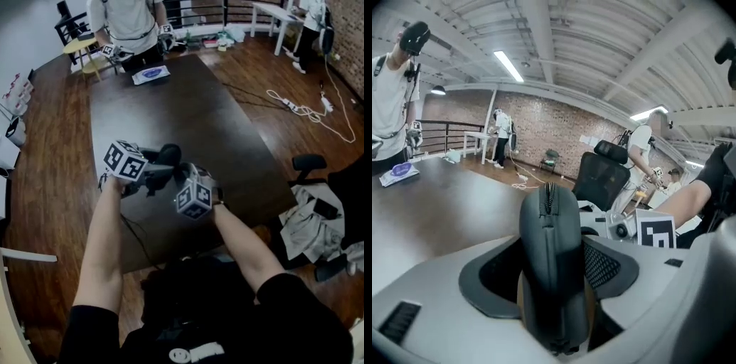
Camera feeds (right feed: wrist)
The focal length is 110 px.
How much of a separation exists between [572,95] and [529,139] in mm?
1979

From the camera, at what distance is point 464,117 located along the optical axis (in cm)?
309.1

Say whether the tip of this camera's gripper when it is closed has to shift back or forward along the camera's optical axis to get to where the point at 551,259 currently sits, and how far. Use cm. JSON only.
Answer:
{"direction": "back", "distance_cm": 2.7}

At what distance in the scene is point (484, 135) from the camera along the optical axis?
2.421m

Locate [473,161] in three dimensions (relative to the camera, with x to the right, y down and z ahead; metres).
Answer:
(-2.293, -0.587, 2.572)

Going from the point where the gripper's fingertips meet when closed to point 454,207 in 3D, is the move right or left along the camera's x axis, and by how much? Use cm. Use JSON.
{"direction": "left", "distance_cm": 38.4}

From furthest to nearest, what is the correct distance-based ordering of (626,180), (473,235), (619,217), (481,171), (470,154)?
(470,154)
(481,171)
(626,180)
(473,235)
(619,217)

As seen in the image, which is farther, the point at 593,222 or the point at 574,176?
the point at 574,176

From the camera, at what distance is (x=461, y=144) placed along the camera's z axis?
2.919 metres

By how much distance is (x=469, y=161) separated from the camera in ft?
8.125

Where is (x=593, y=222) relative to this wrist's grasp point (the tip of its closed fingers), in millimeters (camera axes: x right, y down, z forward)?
(58, 14, 44)

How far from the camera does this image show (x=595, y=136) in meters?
3.304

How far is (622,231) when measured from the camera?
0.135 meters

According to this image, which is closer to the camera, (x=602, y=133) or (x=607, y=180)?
(x=607, y=180)

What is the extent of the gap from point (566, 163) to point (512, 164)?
73.01 inches

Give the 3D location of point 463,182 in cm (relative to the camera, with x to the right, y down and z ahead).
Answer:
(-48.2, 0.6, 47.2)

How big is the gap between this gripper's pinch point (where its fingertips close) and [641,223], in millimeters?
127

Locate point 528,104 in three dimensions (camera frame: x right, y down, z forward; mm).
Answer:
(-830, -2620, 3054)

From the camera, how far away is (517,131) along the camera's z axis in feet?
11.052

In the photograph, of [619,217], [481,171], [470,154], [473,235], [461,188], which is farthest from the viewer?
[470,154]

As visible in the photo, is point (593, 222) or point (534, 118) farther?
point (534, 118)

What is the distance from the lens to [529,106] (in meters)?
3.080

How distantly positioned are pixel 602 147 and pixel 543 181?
6.992 feet

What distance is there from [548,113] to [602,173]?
3.104 m

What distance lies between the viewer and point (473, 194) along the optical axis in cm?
42.4

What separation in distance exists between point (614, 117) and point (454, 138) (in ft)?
18.332

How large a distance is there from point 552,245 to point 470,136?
4.528 metres
